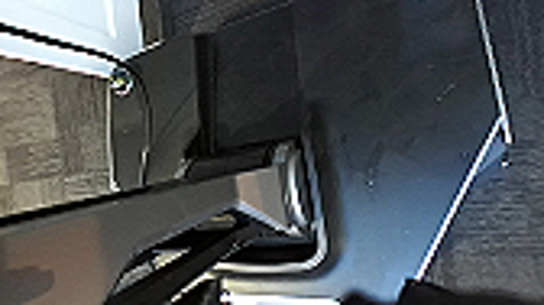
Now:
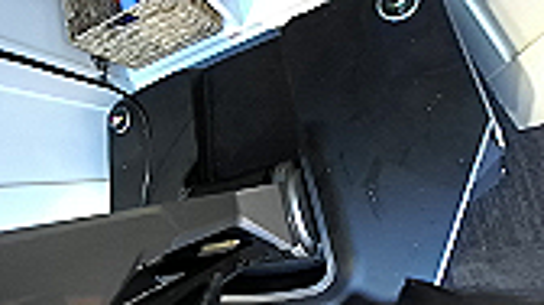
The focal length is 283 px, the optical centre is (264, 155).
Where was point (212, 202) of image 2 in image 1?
[212, 185]
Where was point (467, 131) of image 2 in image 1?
[475, 125]
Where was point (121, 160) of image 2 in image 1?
[121, 124]
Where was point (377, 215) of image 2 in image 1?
[373, 201]
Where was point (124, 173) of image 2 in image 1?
[125, 137]
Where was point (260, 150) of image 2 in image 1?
[263, 125]
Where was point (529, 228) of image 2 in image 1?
[519, 220]
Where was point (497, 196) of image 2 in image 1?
[493, 186]
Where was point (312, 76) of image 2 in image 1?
[322, 52]
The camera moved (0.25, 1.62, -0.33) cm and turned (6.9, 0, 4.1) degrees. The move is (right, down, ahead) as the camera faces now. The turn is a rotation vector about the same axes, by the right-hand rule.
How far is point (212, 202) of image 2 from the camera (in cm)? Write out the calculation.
Match in image 1: (212, 185)
Lens distortion: small
Without the rotation = (212, 185) rotated by (-6.9, 0, -4.1) degrees = (214, 224)
Parallax in y = 224 - 202 = 22 px
Pixels from centre = 224 - 155 = 69 px
Depth = (focal length * move down - pixels from centre * move ahead) / parallax = (283 * 1.62 - 69 * (-0.33)) / 22 = (458.46 - (-22.77)) / 22 = 481.23 / 22 = 21.9 cm
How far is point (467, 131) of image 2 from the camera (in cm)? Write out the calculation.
Match in image 1: (475, 125)
Lens distortion: small
Without the rotation = (475, 125) rotated by (-6.9, 0, -4.1) degrees = (472, 144)
Parallax in y = 144 - 131 = 13 px
Pixels from centre = 144 - 155 = -11 px
Depth = (focal length * move down - pixels from centre * move ahead) / parallax = (283 * 1.62 - (-11) * (-0.33)) / 13 = (458.46 - 3.63) / 13 = 454.83 / 13 = 35.0 cm
